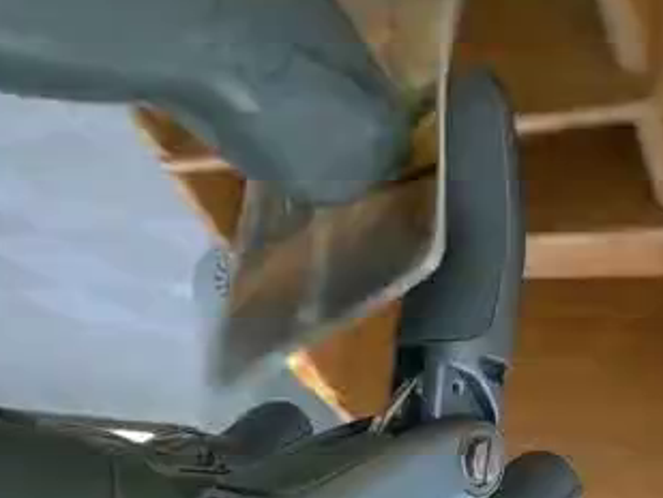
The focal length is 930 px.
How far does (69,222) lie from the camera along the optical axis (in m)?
2.978

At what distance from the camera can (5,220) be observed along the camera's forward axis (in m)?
3.140

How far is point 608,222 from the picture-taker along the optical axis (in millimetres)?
171

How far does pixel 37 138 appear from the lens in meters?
2.405

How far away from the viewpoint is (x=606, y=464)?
228 mm

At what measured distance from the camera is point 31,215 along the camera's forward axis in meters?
3.006

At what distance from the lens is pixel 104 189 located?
264.7 centimetres

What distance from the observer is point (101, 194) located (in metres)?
2.675

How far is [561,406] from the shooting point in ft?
0.798
